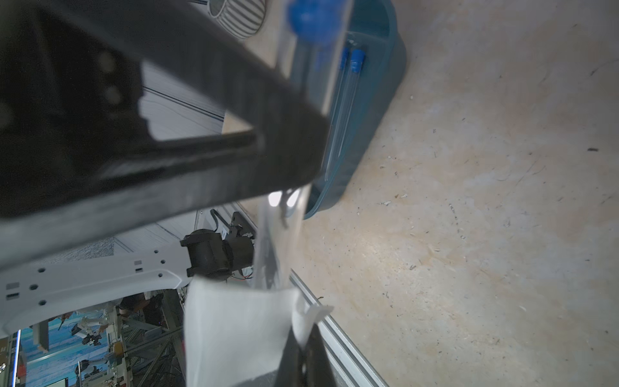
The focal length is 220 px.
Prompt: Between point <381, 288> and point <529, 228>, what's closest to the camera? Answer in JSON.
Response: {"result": "point <529, 228>"}

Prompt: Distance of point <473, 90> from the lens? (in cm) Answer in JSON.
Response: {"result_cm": 20.7}

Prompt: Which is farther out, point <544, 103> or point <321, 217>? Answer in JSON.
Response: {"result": "point <321, 217>"}

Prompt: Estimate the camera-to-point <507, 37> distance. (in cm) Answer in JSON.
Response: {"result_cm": 18.8}

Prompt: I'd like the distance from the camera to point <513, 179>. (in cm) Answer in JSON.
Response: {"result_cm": 19.1}

